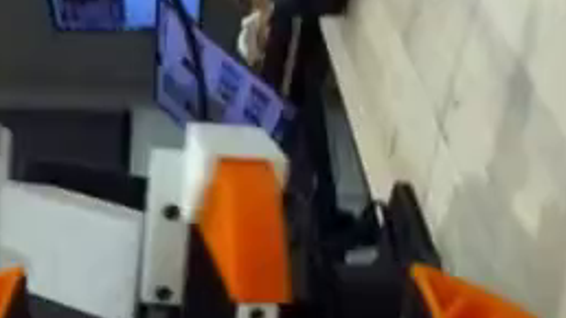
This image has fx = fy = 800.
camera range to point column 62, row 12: 1791 mm
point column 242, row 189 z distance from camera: 293 mm
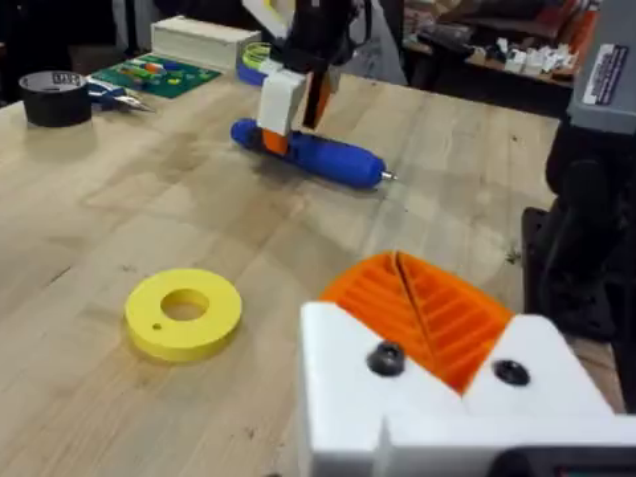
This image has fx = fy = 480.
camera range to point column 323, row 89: 546 mm
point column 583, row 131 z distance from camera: 397 mm
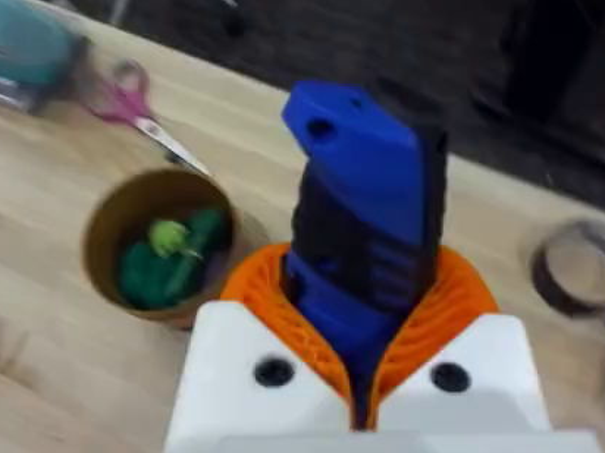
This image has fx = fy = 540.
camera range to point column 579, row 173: 1601 mm
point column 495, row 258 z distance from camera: 552 mm
